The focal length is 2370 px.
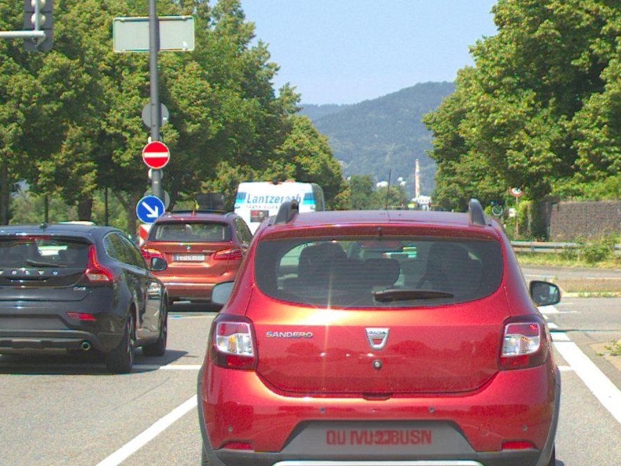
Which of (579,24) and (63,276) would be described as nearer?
(63,276)

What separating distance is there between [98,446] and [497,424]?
220 inches

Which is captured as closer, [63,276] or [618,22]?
[63,276]

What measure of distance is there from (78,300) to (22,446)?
20.5 ft

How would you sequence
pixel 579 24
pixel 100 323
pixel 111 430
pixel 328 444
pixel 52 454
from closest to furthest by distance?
pixel 328 444 < pixel 52 454 < pixel 111 430 < pixel 100 323 < pixel 579 24

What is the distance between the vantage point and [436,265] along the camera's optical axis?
10.9 metres

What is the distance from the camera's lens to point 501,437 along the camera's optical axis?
34.8ft

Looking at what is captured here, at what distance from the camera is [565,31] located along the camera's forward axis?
254ft

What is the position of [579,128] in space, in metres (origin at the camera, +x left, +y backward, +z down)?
(-8.99, -78.95, -3.47)

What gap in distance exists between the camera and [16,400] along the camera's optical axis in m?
19.3

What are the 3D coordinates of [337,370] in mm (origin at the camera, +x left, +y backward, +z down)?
(-121, -10639, 612)

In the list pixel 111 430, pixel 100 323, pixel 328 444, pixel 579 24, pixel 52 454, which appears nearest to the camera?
pixel 328 444

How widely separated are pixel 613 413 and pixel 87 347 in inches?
228

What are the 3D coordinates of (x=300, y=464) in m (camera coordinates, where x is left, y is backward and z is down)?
(0.05, -10.63, 1.03)

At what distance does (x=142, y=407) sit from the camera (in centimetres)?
1885

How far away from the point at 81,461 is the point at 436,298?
4.62m

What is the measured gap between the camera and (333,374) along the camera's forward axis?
10665 mm

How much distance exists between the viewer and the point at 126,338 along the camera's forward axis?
865 inches

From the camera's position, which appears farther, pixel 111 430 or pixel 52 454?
pixel 111 430

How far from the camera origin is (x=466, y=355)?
10.6 m

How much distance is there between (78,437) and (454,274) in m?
6.15

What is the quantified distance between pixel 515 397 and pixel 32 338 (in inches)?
462

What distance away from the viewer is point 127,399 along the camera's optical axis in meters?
19.7
